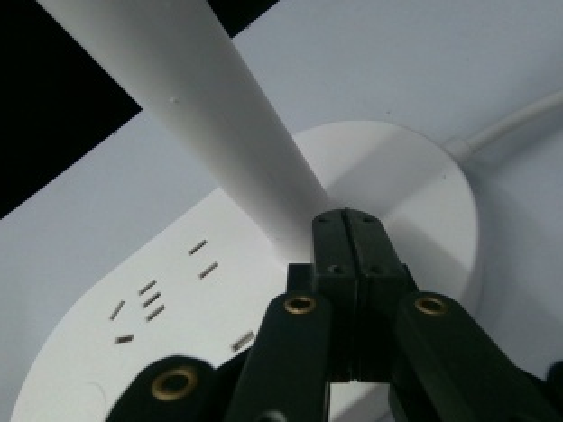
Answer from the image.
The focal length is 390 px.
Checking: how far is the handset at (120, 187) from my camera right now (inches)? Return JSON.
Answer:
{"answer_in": null}
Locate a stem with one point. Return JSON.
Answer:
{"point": [193, 96]}
